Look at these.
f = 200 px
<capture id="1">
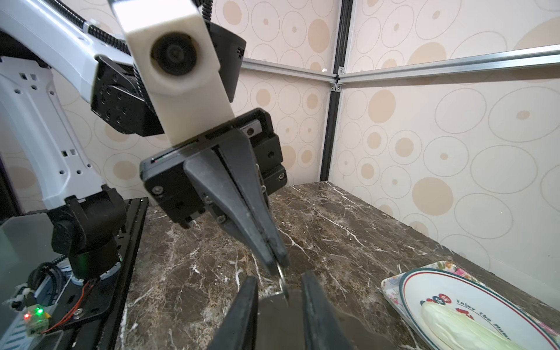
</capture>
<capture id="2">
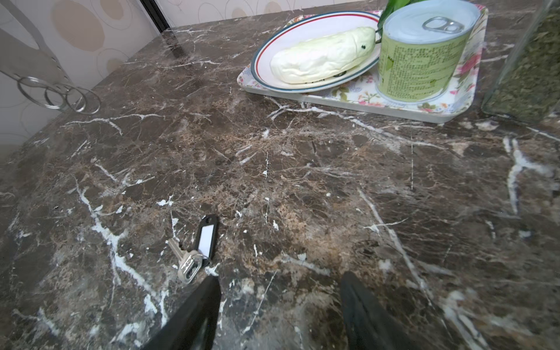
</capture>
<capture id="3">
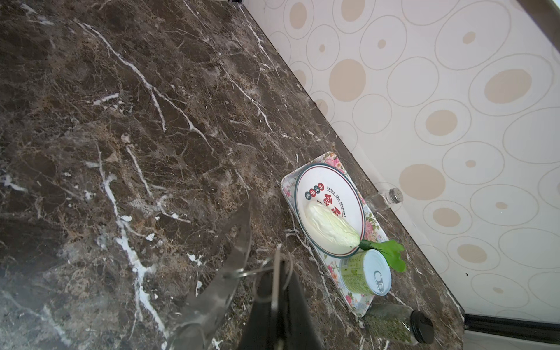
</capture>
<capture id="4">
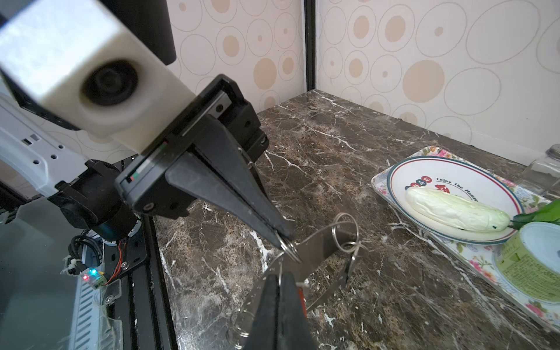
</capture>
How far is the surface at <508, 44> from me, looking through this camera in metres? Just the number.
0.395
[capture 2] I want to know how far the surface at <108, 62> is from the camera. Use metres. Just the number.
0.585
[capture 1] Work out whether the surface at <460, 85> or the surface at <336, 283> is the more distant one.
surface at <460, 85>
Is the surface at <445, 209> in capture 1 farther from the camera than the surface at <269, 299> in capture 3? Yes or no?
Yes.
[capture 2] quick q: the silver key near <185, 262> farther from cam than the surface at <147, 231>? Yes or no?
No.
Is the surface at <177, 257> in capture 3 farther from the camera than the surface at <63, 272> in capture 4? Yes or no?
No.
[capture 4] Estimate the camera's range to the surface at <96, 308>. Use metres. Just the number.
0.309
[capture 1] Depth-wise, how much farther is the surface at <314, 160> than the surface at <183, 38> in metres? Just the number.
0.837
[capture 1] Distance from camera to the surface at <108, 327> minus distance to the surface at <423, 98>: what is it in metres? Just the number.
-0.286
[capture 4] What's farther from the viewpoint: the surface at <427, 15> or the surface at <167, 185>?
surface at <427, 15>
